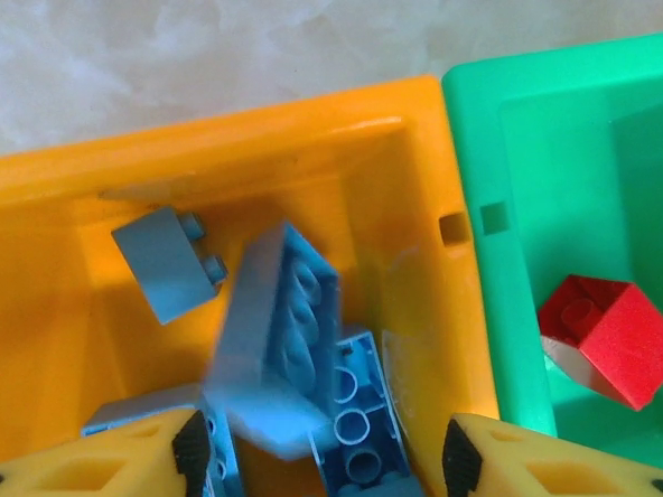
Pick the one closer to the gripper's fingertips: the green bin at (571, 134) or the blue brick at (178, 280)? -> blue brick
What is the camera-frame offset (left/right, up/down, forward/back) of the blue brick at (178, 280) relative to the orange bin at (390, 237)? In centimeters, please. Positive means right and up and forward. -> [-6.3, -1.2, +0.6]
